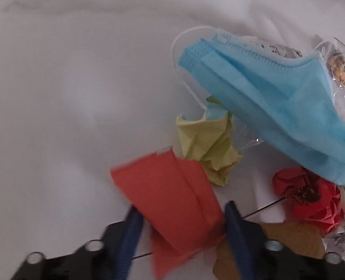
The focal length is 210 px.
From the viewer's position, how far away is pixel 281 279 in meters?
0.051

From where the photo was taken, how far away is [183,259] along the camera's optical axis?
109 mm

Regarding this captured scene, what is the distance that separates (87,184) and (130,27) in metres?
0.129

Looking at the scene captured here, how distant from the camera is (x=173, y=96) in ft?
0.473

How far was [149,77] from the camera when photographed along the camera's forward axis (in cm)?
14.5

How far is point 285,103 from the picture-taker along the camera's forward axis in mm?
92

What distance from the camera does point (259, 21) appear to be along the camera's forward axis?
0.603ft

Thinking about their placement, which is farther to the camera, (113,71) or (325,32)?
(325,32)

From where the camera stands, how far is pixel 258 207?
0.133m

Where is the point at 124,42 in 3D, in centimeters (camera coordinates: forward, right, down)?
(15.1, -3.9, -7.8)

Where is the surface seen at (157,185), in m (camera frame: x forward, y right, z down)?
(0.105, -0.008, 0.023)

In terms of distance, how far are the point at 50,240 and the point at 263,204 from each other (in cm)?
15.0

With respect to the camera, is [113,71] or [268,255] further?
[113,71]

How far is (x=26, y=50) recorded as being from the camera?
0.455 ft

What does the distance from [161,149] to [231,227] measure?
65 mm

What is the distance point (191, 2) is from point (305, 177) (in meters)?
0.187

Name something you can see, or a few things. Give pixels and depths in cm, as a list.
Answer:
- folded red paper (173, 194): 10.4 cm

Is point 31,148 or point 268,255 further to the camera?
point 31,148
